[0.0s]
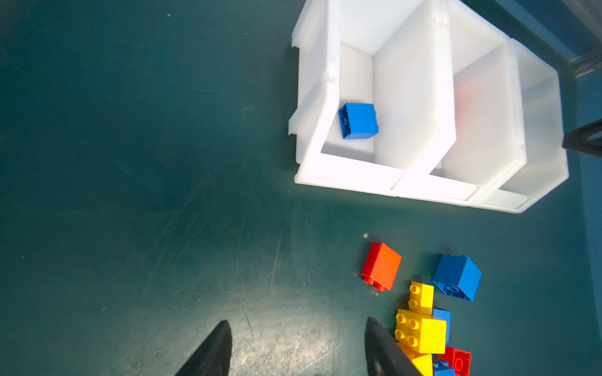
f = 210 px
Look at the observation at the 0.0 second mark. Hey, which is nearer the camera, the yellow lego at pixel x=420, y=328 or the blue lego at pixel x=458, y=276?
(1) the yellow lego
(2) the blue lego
1
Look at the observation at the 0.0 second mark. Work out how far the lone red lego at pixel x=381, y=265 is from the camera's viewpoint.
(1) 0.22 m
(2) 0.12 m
1
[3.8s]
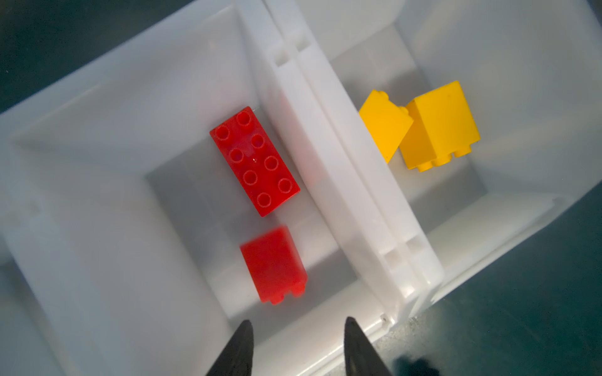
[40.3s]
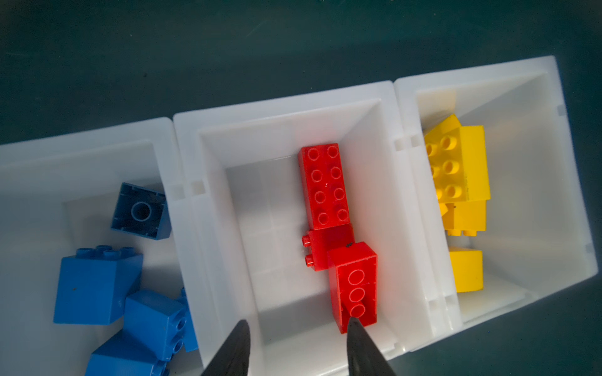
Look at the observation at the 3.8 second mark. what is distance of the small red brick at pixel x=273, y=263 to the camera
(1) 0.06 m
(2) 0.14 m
2
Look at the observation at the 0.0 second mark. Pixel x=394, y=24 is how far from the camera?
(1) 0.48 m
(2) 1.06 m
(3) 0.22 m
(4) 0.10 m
3
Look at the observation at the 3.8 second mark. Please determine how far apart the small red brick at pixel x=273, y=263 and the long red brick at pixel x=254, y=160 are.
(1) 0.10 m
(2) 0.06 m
2
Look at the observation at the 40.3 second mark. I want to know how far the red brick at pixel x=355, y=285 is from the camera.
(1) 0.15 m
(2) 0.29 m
1
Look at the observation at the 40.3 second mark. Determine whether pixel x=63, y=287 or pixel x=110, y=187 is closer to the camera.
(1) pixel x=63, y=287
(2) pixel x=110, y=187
1
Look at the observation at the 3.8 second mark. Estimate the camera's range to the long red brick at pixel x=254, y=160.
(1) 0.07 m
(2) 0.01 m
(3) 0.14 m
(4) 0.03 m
3
